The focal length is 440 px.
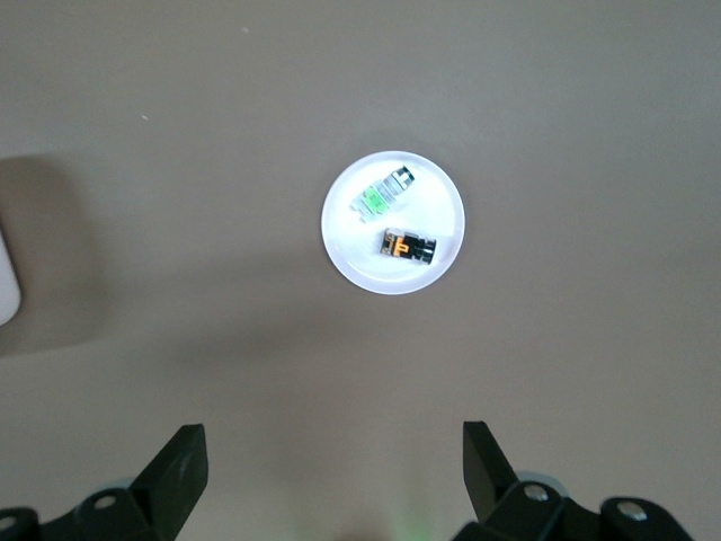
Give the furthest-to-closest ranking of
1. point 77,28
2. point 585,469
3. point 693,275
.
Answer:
point 585,469 > point 693,275 > point 77,28

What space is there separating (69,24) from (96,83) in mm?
71

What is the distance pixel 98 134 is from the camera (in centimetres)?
54.8

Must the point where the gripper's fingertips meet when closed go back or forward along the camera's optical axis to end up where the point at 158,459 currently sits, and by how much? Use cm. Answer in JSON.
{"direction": "back", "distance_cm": 4.0}

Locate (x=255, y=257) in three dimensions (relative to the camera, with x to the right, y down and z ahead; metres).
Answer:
(-0.144, -0.020, 0.583)

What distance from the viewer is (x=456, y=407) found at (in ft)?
2.07

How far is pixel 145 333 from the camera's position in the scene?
601mm

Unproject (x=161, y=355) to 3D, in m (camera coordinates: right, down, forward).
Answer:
(-0.283, 0.117, 0.608)

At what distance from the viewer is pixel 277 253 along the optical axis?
1.911ft

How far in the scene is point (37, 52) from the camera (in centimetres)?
52.8

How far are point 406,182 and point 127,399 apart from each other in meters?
0.50

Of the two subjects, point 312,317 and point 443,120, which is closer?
point 443,120

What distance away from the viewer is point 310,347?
0.61 metres

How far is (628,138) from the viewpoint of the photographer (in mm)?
559

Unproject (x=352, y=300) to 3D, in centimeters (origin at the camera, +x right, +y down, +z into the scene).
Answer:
(-1.5, 3.8, 59.7)

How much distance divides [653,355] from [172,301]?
26.87 inches

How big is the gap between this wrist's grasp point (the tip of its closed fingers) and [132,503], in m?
0.07

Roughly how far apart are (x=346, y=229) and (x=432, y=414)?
0.969 feet

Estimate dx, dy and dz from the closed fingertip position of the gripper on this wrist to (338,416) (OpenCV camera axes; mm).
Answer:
(-25, 149, 468)

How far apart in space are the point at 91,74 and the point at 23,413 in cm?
48.1

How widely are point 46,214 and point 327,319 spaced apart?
0.39m

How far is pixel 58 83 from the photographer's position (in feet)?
1.75

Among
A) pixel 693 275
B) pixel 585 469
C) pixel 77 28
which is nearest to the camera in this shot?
pixel 77 28

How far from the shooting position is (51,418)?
62.5 cm

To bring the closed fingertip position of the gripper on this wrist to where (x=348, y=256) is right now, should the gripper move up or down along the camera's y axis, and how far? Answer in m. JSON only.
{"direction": "up", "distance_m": 0.081}
